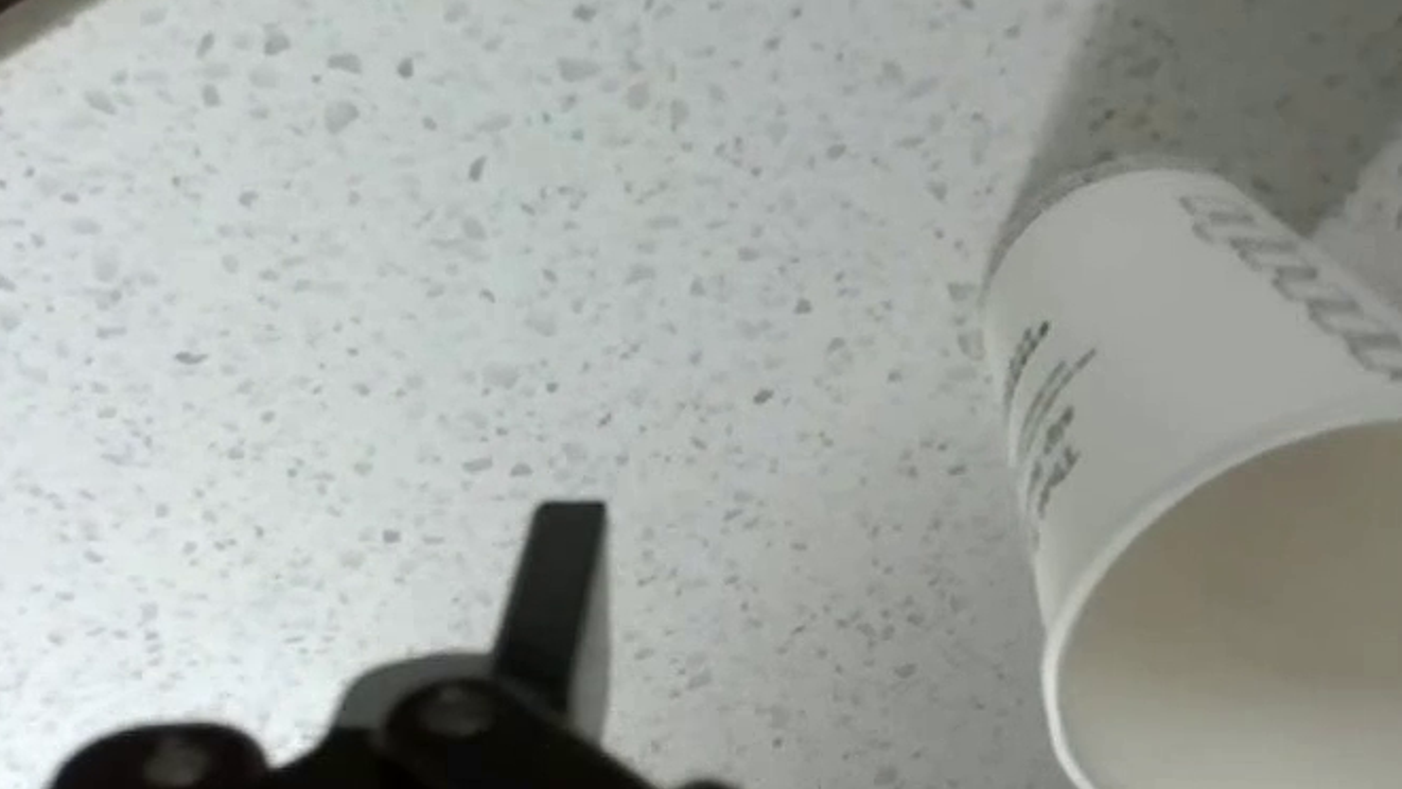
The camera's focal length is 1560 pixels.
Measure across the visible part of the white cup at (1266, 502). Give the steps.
True span ≈ 7.7 cm
Endpoints: (1075, 781), (1397, 312)
Span in the image = sqrt((1397 - 1075)^2 + (781 - 312)^2) = 569 px
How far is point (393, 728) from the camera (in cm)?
11.3
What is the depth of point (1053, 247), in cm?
25.5
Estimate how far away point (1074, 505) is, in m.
0.208
